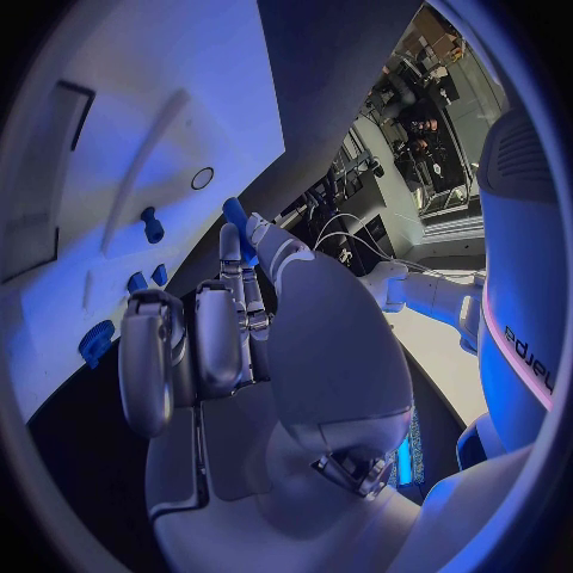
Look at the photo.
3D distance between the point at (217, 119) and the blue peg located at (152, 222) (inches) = 2.8
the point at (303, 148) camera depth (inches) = 9.0
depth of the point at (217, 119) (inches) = 3.1
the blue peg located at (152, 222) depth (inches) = 3.4
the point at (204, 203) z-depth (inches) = 5.9
